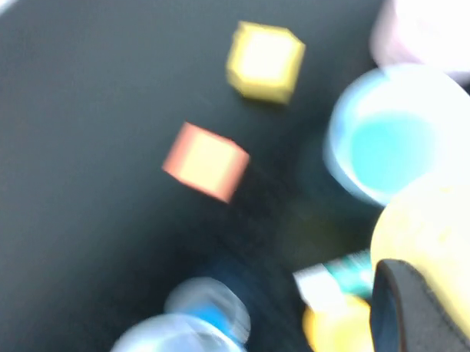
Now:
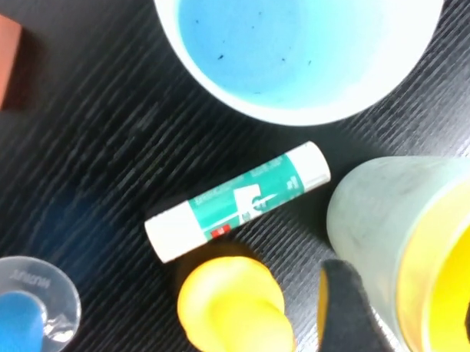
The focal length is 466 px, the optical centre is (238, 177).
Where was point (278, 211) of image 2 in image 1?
hidden
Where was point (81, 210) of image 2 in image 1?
[248, 265]
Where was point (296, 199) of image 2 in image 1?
hidden
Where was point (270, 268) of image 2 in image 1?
hidden
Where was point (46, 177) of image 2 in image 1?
[230, 242]
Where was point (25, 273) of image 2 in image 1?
[212, 303]
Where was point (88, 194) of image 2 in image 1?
[254, 255]
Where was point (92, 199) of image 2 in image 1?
[256, 259]
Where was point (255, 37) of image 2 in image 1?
[365, 164]
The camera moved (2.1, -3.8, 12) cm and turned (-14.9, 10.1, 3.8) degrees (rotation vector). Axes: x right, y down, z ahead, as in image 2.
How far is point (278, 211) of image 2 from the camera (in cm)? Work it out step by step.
In image 1: hidden, so can't triangulate
Estimated depth: about 22.8 cm
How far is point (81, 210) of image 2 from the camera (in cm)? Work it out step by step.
In image 1: (248, 265)
Lens distortion: small
Corrected for the turn = (248, 265) rotated by (14.9, -10.1, -3.8) degrees = (167, 145)
Disparity in x = 167 - 81 = 86 px
Pixels from centre = 167 - 238 = -71 px
Depth = (focal length * move right - pixels from centre * move ahead) / disparity = (466 * 2.1 - (-71) * 12) / 86 = (978.6 - (-852)) / 86 = 1830.6 / 86 = 21.3 cm
